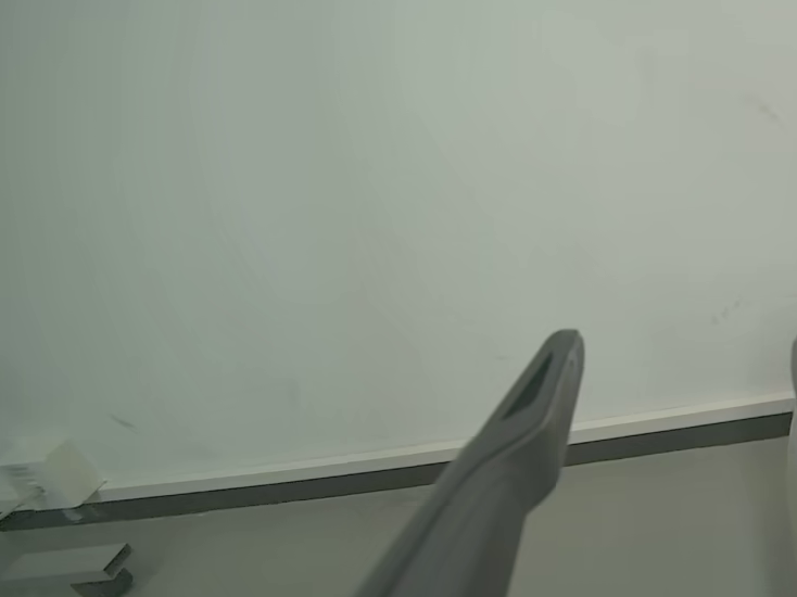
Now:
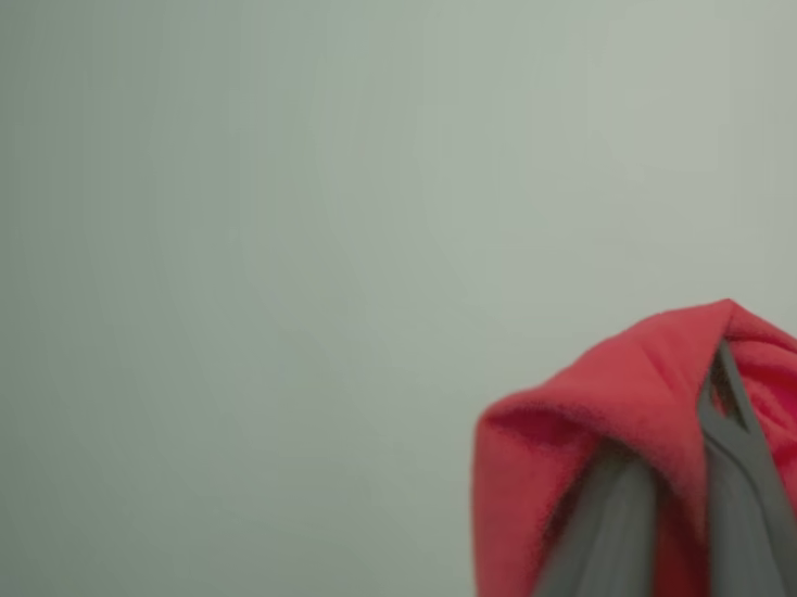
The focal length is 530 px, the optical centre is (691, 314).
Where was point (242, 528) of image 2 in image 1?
[234, 262]
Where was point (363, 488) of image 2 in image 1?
[368, 229]
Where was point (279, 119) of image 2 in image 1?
out of view
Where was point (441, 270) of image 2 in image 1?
out of view
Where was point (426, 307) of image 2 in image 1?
out of view
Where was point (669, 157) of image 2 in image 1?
out of view
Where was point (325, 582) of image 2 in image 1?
[335, 331]
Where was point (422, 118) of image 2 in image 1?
out of view
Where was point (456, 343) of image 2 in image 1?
[474, 45]
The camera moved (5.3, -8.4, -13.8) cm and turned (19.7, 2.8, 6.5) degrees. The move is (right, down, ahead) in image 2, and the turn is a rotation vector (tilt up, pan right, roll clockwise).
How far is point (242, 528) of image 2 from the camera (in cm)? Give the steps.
Same point in image 1: (234, 262)
Lens distortion: too large to triangulate
Depth by eye ≈ 67.0 cm
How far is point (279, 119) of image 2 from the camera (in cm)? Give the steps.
Same point in image 1: out of view, so can't triangulate
Depth by eye ≈ 60.2 cm
